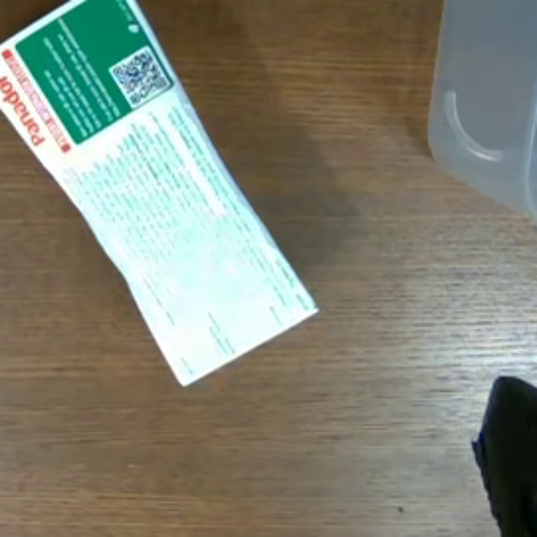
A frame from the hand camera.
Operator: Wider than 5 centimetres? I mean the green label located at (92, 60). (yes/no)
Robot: No.
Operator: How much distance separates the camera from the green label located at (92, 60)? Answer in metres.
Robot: Approximately 0.185 metres.
